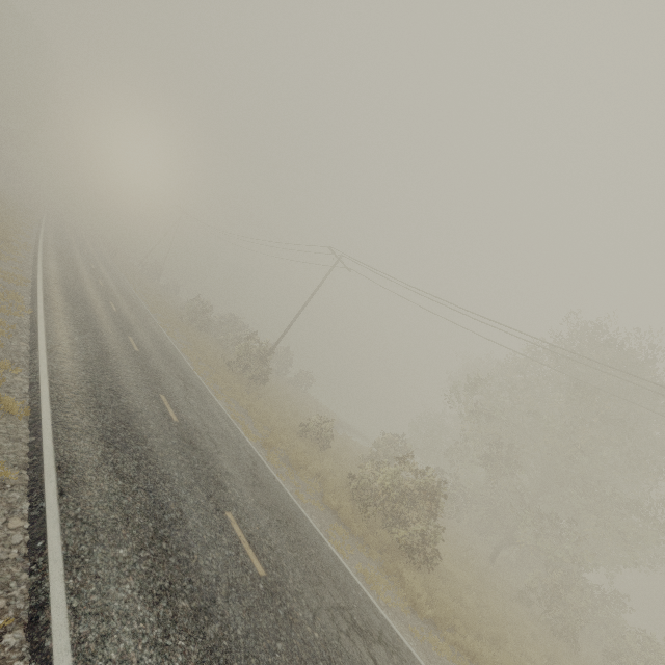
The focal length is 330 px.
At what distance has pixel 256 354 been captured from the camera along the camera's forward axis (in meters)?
25.5

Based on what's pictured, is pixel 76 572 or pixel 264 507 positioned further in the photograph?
pixel 264 507

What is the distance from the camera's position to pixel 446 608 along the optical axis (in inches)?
392

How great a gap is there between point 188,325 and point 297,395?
12.2 meters

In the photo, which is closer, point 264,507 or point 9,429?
point 9,429

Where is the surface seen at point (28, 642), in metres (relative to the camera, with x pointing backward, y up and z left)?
(-3.81, -3.55, 3.48)

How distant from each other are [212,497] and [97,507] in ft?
9.14

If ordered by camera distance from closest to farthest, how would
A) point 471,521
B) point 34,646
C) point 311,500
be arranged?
point 34,646
point 311,500
point 471,521

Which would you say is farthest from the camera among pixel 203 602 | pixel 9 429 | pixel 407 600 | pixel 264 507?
pixel 407 600

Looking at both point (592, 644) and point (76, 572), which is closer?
point (76, 572)

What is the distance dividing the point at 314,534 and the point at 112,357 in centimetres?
952

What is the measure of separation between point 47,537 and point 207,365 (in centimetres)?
1792

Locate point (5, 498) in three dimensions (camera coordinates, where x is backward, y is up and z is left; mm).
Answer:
(-5230, -2607, 5141)

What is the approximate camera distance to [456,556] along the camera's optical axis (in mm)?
17125

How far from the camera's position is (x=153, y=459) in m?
8.13

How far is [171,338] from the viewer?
2300 cm

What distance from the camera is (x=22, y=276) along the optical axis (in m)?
14.7

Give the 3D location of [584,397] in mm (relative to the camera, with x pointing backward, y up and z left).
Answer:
(-15914, -3108, -12060)

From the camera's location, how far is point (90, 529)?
5.44 meters

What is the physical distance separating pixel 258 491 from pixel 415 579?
5.77 m

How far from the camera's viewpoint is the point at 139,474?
24.1 ft

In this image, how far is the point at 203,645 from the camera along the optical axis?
4781 millimetres

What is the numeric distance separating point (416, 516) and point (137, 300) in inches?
1001
